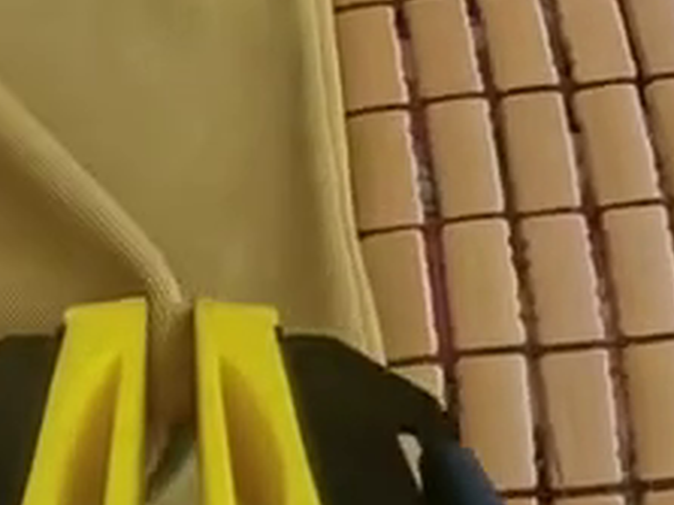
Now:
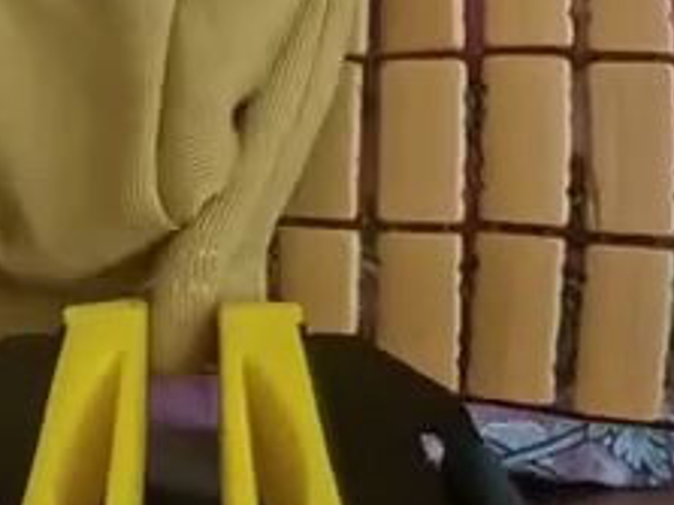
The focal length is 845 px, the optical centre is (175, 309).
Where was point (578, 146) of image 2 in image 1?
[538, 422]
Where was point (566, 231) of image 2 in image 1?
[536, 490]
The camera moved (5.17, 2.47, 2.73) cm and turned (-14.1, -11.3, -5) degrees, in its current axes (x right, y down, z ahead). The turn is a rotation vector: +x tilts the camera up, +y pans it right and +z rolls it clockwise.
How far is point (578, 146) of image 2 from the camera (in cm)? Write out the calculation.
Match in image 1: (538, 422)
Lens distortion: too large to triangulate
Estimated depth ~ 16.7 cm
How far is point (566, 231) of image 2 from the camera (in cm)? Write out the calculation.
Match in image 1: (536, 490)
Lens distortion: too large to triangulate
Estimated depth ~ 16.9 cm
